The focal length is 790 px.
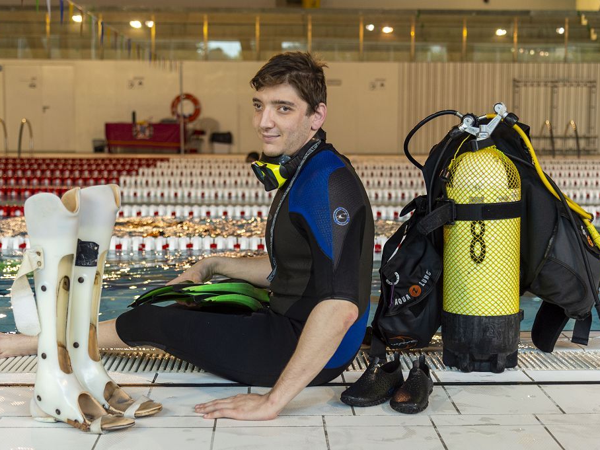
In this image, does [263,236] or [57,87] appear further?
[57,87]

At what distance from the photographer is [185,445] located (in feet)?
7.54

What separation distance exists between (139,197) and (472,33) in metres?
13.0

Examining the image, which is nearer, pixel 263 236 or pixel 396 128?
pixel 263 236

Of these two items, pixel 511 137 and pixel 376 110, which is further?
pixel 376 110

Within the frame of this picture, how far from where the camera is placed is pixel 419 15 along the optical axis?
20.3m

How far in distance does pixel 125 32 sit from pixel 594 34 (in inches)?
478

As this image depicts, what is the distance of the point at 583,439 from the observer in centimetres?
237

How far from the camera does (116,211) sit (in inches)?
98.9

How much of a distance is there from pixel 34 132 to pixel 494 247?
1963cm

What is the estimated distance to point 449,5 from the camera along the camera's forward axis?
21.8 meters

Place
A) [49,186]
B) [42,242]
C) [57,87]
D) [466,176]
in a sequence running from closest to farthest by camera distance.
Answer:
[42,242]
[466,176]
[49,186]
[57,87]

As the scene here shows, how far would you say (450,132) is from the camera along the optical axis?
2.94m

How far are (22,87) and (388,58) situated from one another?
954cm

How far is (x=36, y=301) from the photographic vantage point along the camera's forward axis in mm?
2370

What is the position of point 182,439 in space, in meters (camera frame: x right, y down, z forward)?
(-0.35, 0.63, 2.35)

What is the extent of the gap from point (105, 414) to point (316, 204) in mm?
922

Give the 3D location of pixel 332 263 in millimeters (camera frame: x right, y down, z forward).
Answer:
(101, 121, 2455)

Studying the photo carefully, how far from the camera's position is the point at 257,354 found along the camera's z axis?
2.78 meters

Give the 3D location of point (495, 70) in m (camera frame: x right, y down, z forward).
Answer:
(5.13, -4.05, 20.78)

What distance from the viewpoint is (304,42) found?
20.3 metres

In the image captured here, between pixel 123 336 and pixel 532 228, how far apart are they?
1614 millimetres

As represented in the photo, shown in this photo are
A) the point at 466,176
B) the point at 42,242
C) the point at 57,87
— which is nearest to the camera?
the point at 42,242
